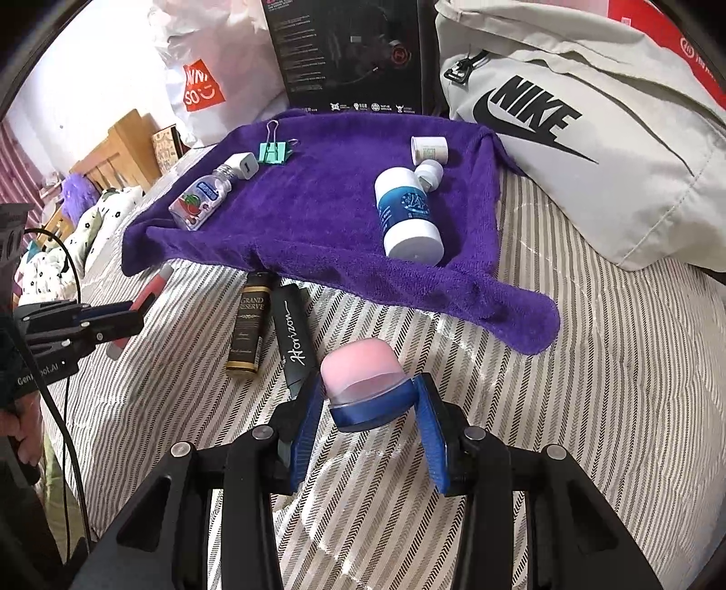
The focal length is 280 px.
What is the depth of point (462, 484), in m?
0.06
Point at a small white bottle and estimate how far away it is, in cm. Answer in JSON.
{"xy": [208, 191], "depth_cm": 23.4}
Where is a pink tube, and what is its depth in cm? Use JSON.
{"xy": [149, 293], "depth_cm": 16.0}
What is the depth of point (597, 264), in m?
0.17
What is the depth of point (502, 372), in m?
0.15
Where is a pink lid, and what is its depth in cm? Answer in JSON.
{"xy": [364, 369], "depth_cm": 11.2}
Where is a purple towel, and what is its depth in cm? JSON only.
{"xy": [303, 220], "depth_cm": 22.2}
